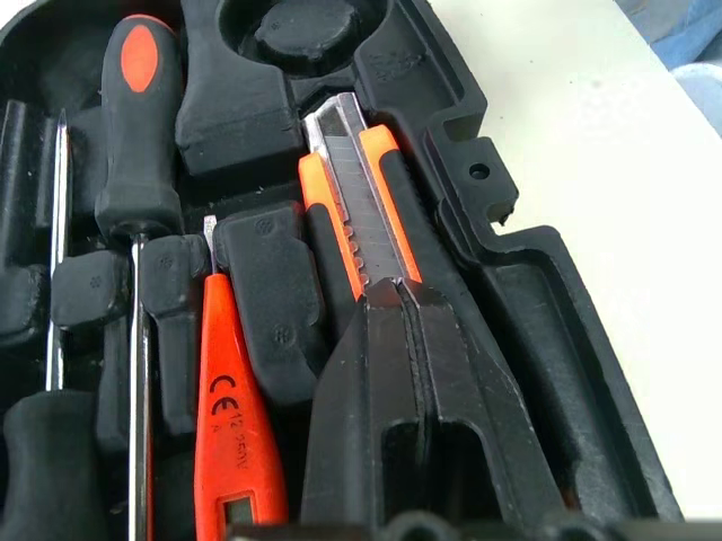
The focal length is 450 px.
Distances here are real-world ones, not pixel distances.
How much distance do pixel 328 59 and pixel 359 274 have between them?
3.19 inches

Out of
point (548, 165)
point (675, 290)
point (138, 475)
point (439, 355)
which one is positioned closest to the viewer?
point (439, 355)

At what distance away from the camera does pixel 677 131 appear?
0.142m

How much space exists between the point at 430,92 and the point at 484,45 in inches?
2.38

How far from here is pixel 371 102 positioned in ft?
0.424

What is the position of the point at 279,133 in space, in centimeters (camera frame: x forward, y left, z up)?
(13.1, 2.4, 4.1)

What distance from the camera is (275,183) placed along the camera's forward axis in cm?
13.9

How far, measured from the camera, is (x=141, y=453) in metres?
0.096

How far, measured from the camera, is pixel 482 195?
4.12 inches

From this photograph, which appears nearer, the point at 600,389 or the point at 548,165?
the point at 600,389

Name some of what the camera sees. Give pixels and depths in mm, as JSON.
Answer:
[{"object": "black-orange utility knife", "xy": [352, 191], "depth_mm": 117}, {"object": "slim orange tester screwdriver", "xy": [231, 416], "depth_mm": 94}, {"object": "orange-and-black-handled screwdriver", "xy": [139, 112], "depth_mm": 132}]

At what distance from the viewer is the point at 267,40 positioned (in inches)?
5.95

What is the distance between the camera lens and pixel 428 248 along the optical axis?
0.105m

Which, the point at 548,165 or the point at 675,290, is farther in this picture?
the point at 548,165

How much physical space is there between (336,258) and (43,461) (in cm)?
7.7

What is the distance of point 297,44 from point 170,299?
0.096 m

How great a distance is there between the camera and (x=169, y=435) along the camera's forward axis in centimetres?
10.0

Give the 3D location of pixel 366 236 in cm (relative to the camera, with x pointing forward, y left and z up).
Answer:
(11.0, -0.1, 0.9)
